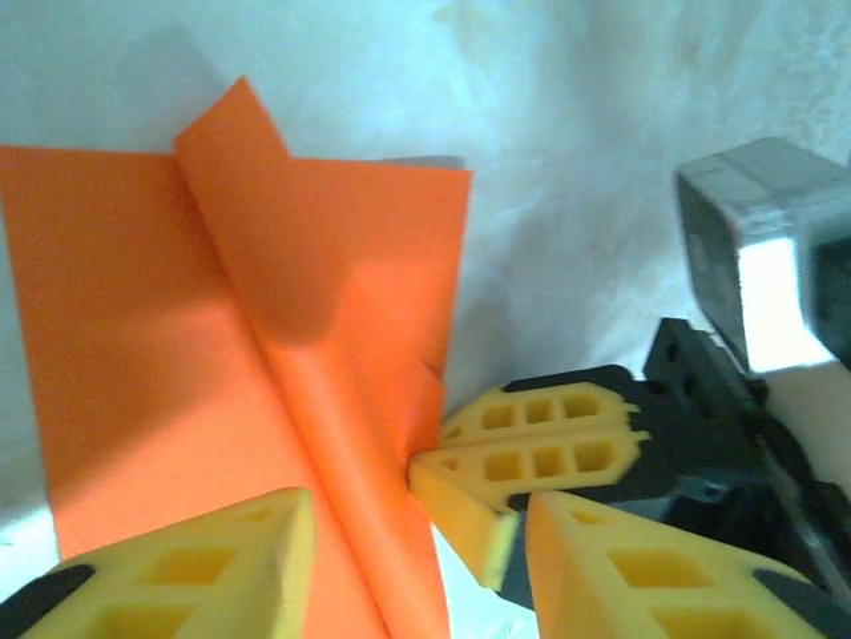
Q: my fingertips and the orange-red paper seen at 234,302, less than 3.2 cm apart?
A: No.
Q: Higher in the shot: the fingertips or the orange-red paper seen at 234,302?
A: The orange-red paper seen at 234,302.
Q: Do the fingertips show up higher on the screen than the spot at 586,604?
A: Yes.
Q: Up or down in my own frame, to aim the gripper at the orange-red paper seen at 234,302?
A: Up.
